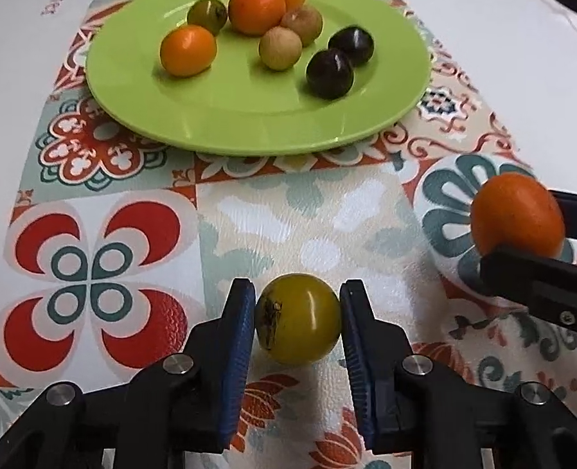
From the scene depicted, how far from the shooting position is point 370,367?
85mm

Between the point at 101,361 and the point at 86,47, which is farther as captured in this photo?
the point at 86,47

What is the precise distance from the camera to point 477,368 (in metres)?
0.141

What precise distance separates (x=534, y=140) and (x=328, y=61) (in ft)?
0.478

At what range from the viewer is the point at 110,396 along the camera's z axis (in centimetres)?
7.6

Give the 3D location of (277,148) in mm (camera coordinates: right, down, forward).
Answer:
(-5, -37, 168)

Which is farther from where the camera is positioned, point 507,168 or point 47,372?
point 507,168

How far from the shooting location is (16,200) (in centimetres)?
16.9

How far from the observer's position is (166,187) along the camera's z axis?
7.06 inches

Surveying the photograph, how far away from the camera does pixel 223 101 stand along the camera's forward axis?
20.5cm

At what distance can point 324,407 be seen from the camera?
0.436 ft

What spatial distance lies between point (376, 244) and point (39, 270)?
0.151 meters

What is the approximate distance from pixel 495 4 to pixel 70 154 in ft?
1.432

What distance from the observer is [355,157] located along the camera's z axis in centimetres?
19.6

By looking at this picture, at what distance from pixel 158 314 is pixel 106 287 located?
0.085ft

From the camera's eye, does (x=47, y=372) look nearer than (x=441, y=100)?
Yes

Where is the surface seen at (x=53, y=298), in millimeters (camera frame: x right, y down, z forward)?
(-100, 30, 146)

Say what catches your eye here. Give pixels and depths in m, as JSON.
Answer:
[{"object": "orange", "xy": [518, 215], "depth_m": 0.119}, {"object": "yellow-green fruit", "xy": [299, 318], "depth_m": 0.114}, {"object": "green plate", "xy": [238, 121], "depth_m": 0.184}]
